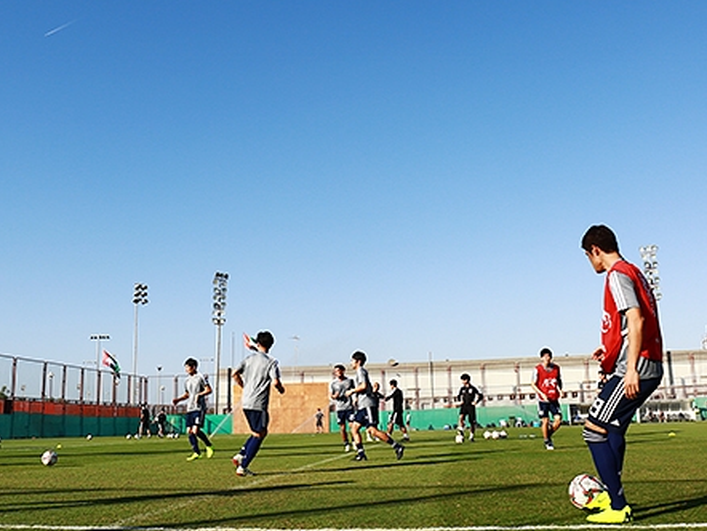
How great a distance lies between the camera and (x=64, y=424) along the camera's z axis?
4279 centimetres

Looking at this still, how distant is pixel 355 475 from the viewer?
33.1ft

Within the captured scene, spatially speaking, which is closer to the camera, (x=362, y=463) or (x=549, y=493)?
(x=549, y=493)

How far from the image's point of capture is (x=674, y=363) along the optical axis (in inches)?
3064

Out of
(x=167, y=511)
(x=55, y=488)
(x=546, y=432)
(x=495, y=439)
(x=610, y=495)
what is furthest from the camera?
(x=495, y=439)

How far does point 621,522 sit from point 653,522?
23cm

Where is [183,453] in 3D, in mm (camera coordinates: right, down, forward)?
(-4207, 4649, 18349)

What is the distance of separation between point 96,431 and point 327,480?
134 feet

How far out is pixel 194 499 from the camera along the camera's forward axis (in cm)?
731

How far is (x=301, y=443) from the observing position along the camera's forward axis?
22913mm

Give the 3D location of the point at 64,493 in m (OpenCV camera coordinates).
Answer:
(-3.17, 2.51, 8.18)

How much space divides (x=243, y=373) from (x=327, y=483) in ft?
7.95

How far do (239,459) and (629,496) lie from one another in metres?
5.36

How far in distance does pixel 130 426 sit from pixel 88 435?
18.6 ft

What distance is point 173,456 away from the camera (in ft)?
54.8

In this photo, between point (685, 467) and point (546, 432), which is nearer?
point (685, 467)

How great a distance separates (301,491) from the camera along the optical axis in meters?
7.93

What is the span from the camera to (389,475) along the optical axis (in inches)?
390

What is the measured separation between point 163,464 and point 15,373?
3060 cm

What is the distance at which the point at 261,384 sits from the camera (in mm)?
10521

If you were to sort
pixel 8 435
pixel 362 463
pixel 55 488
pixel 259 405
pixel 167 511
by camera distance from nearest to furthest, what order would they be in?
pixel 167 511 < pixel 55 488 < pixel 259 405 < pixel 362 463 < pixel 8 435

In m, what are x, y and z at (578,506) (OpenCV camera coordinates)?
(1.76, 1.88, 5.77)

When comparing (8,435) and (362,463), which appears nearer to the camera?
(362,463)
